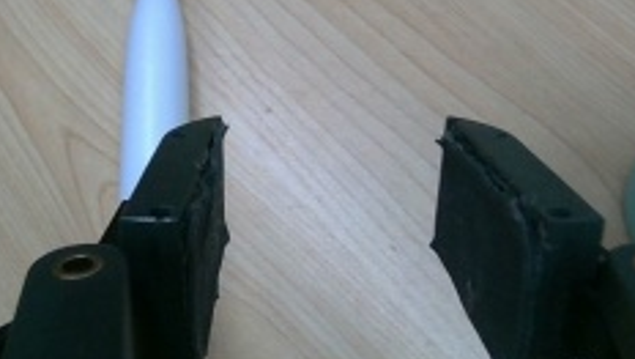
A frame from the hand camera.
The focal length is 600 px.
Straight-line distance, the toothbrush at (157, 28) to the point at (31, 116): 64 mm.
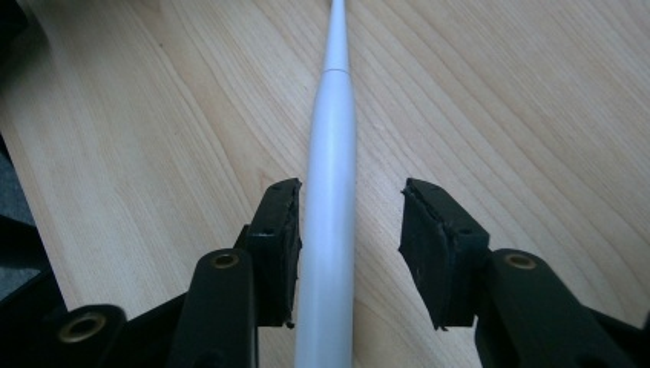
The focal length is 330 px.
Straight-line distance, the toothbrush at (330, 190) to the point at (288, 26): 114 mm.
